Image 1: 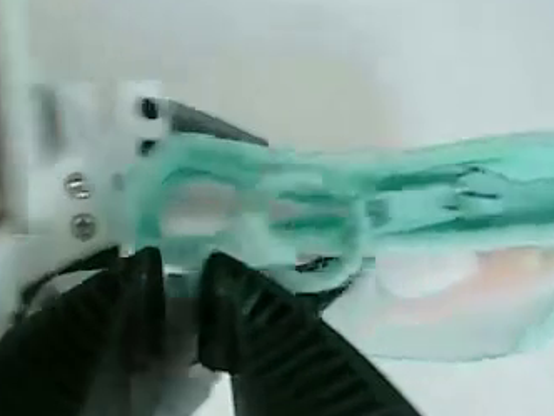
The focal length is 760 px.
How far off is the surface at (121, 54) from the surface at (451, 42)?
Around 20.2 cm.
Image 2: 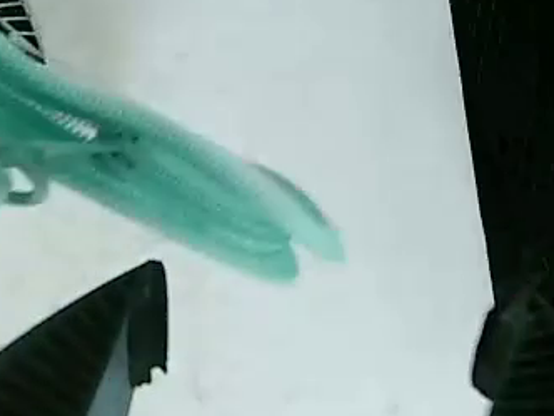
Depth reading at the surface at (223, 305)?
Around 43.5 cm.
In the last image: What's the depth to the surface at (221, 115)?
Around 44.0 cm.
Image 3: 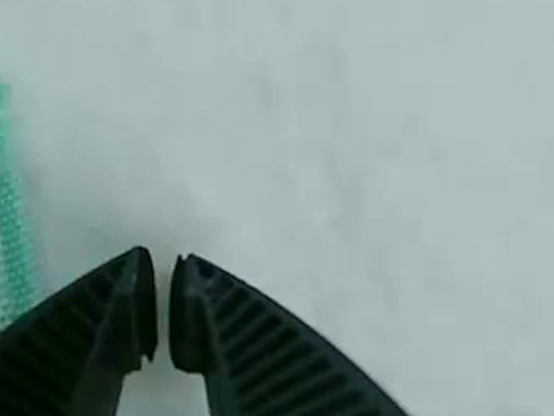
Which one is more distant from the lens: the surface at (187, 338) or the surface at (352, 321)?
The surface at (352, 321).
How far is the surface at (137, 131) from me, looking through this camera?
Around 15.0 cm.
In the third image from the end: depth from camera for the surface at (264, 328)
Around 11.5 cm.
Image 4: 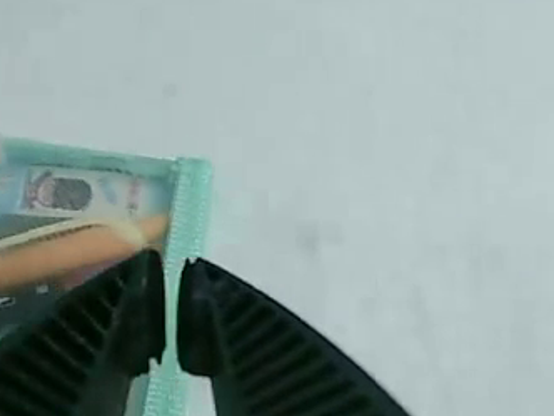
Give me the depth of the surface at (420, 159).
Around 26.3 cm.
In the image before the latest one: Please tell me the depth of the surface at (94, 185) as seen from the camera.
Around 15.1 cm.
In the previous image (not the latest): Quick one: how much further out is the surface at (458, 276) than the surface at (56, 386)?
Around 6.6 cm.
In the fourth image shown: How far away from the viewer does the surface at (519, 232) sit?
Around 26.0 cm.
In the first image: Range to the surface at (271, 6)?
Around 41.1 cm.
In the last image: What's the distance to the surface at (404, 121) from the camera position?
Around 27.0 cm.
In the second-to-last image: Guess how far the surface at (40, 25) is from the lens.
Around 14.4 cm.
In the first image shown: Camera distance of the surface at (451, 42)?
Around 45.7 cm.
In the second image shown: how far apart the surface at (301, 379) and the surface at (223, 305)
Around 7.9 cm.
